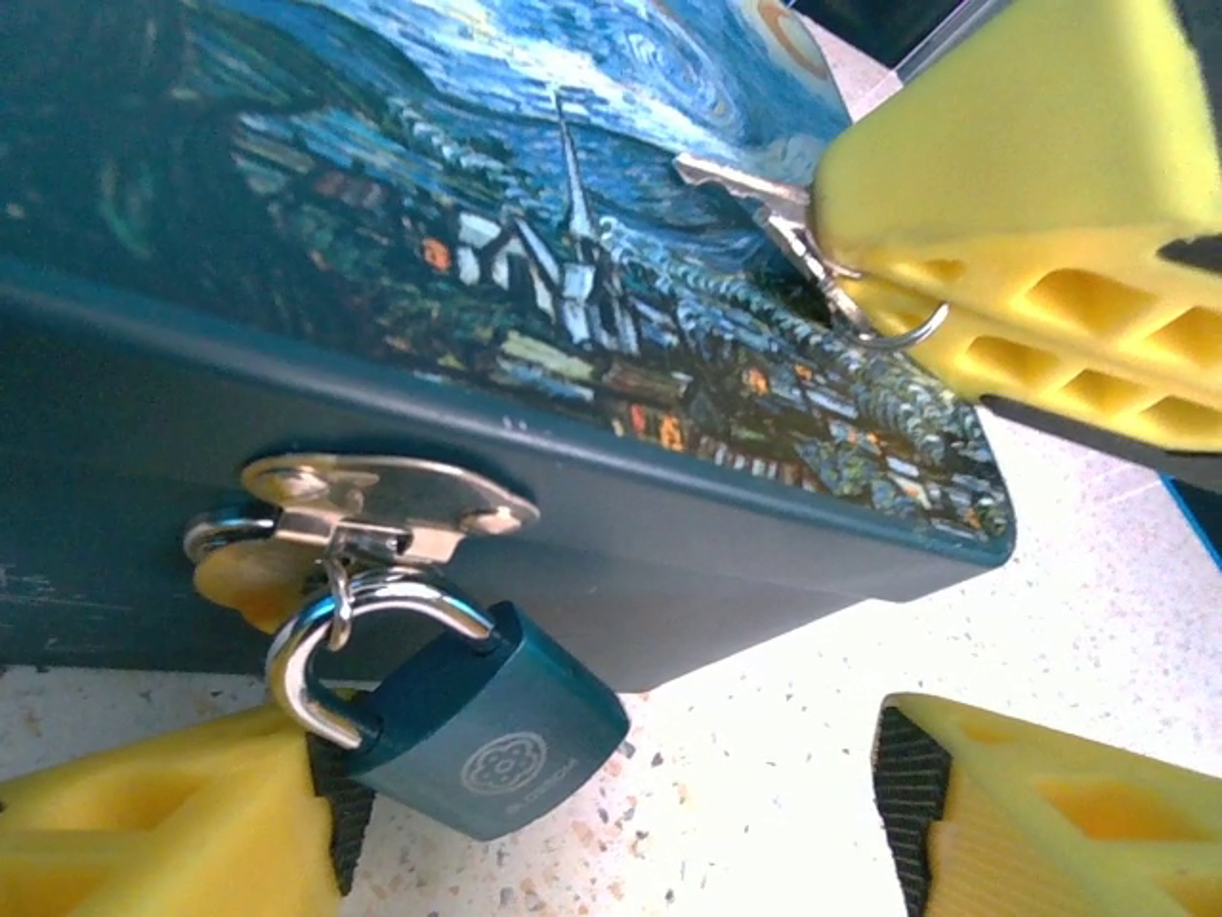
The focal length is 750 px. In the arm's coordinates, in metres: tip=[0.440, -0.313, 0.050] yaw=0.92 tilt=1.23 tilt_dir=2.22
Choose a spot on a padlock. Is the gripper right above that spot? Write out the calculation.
Padlock: at (487, 723)
Going straight down, the gripper lands at: (620, 730)
Gap right in the image ~ -0.022 m
Gap up in the image ~ -0.006 m
Image right, in the arm's axes = (cos(yaw), sin(yaw)) = (cos(0.92), sin(0.92)) = (0.606, 0.796)
Image up, in the arm's axes = (-sin(yaw), cos(yaw)) = (-0.796, 0.606)
Move = gap right * image right + gap up * image up = -0.022 * (0.606, 0.796) + (-0.006) * (-0.796, 0.606) = (-0.009, -0.021) m
Target = tip + move = (0.440, -0.313) + (-0.009, -0.021) = (0.431, -0.334) m
Length of the move = sqrt((-0.009)**2 + (-0.021)**2) = 0.023 m
Lined up (within 0.02 m)? 0.023 >= 0.02, so no
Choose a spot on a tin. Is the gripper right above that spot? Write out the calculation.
Tin: at (631, 554)
Going straight down, the gripper lands at: (620, 730)
Gap right in the image ~ -0.018 m
Gap up in the image ~ 0.006 m
Image right, in the arm's axes = (cos(yaw), sin(yaw)) = (cos(0.92), sin(0.92)) = (0.606, 0.796)
Image up, in the arm's axes = (-sin(yaw), cos(yaw)) = (-0.796, 0.606)
Move = gap right * image right + gap up * image up = -0.018 * (0.606, 0.796) + 0.006 * (-0.796, 0.606) = (-0.016, -0.011) m
Target = tip + move = (0.440, -0.313) + (-0.016, -0.011) = (0.424, -0.324) m
Length of the move = sqrt((-0.016)**2 + (-0.011)**2) = 0.019 m
Lined up (within 0.02 m)? 0.019 < 0.02, so yes
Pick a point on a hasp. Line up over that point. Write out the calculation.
Hasp: at (392, 497)
Going straight down, the gripper lands at: (620, 730)
Gap right in the image ~ -0.044 m
Gap up in the image ~ 0.000 m
Image right, in the arm's axes = (cos(yaw), sin(yaw)) = (cos(0.92), sin(0.92)) = (0.606, 0.796)
Image up, in the arm's axes = (-sin(yaw), cos(yaw)) = (-0.796, 0.606)
Move = gap right * image right + gap up * image up = -0.044 * (0.606, 0.796) + 0.000 * (-0.796, 0.606) = (-0.027, -0.035) m
Target = tip + move = (0.440, -0.313) + (-0.027, -0.035) = (0.413, -0.348) m
Length of the move = sqrt((-0.027)**2 + (-0.035)**2) = 0.044 m
Lined up before the move (within 0.02 m)? 0.044 >= 0.02, so no
